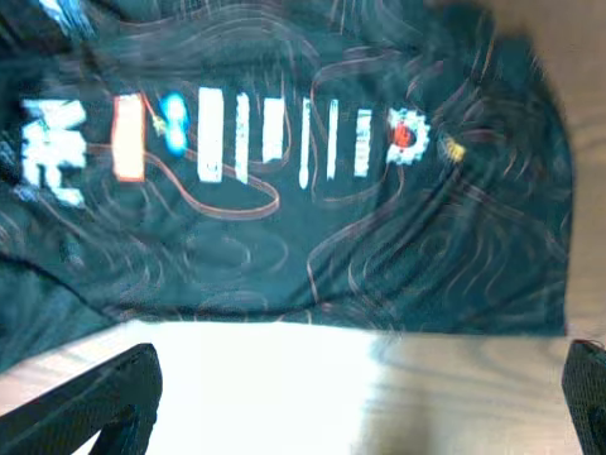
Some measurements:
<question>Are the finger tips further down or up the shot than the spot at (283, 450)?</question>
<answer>up</answer>
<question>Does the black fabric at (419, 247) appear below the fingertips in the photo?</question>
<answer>no</answer>
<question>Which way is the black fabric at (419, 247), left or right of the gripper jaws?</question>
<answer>right</answer>
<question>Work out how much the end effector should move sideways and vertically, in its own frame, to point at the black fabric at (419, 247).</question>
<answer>right 58 millimetres, then down 114 millimetres</answer>
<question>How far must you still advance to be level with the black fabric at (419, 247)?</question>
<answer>284 millimetres</answer>
